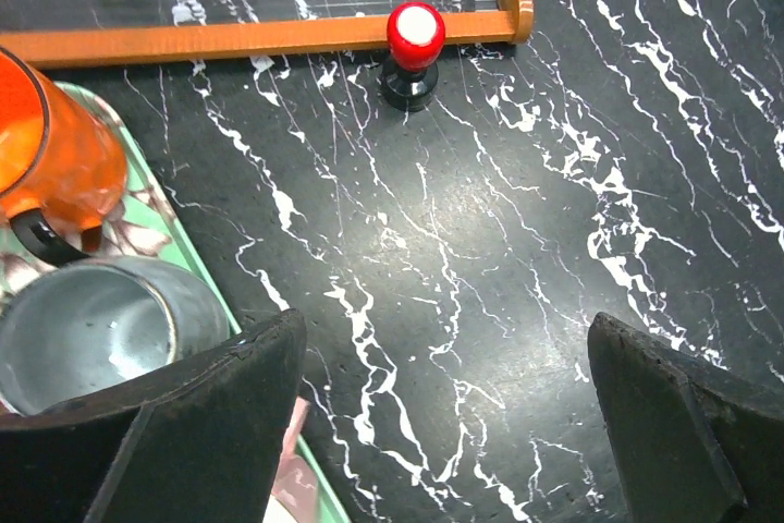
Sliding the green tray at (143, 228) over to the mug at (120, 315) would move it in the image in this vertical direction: down.
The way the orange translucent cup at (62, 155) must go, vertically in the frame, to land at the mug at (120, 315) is down.
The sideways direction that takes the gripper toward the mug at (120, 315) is left.
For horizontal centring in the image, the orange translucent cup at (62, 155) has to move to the right.
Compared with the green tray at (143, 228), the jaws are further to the right in the image.
